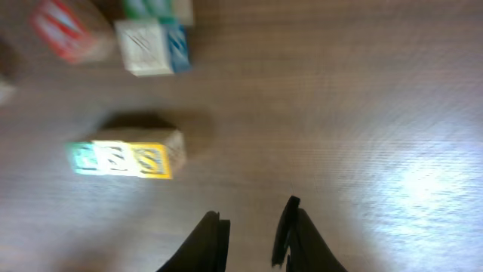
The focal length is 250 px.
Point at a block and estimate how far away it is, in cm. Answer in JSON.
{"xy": [152, 41], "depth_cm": 16.3}
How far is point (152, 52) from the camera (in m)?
0.166
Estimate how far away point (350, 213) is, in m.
0.213
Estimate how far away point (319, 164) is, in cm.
20.3
